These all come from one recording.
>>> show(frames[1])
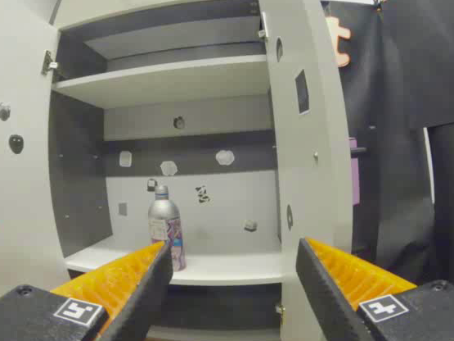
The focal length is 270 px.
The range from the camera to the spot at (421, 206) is 78.8 cm.
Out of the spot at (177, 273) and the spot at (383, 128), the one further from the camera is the spot at (383, 128).
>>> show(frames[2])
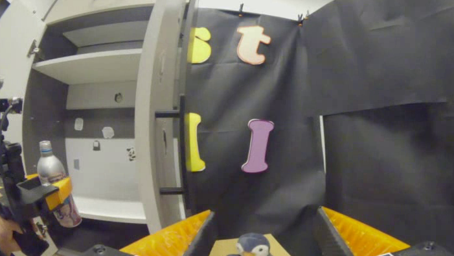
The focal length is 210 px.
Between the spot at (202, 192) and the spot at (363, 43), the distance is 98.0 cm.
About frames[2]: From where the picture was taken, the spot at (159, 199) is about 20.6 cm away.
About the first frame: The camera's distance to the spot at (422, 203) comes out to 78.7 cm.
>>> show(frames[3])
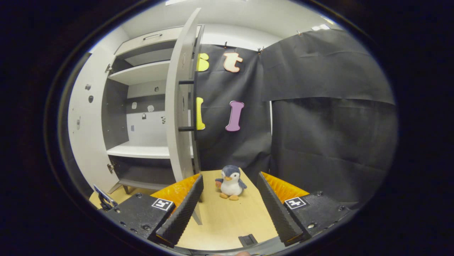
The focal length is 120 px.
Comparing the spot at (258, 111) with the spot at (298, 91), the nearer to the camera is the spot at (298, 91).
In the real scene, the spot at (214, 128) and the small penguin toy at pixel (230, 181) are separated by 47.8 cm, point to point.
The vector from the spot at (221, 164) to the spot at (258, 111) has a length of 61.6 cm.
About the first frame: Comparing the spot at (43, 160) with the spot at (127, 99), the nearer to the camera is the spot at (43, 160).
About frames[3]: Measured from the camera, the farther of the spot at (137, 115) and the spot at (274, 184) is the spot at (137, 115).
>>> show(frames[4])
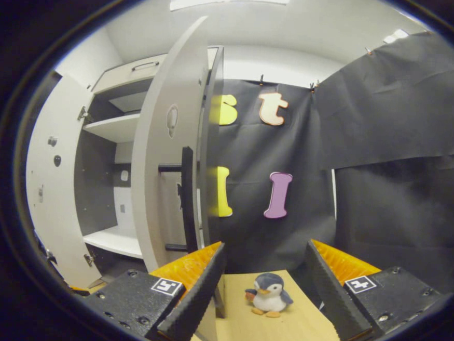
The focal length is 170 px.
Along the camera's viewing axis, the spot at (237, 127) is 87.8 cm out.
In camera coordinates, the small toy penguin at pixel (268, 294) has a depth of 39.5 cm.
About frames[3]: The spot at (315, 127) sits 55.0 cm from the camera.
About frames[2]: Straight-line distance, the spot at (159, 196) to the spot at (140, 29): 60.9 cm.
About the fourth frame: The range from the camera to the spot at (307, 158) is 82.3 cm.
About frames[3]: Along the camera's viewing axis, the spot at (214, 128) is 87.4 cm out.
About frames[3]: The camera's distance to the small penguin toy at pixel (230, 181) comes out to 55.8 cm.
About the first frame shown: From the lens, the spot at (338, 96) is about 15.9 cm away.
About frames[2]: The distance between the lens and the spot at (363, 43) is 60.4 cm.
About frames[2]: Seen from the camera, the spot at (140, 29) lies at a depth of 56.2 cm.
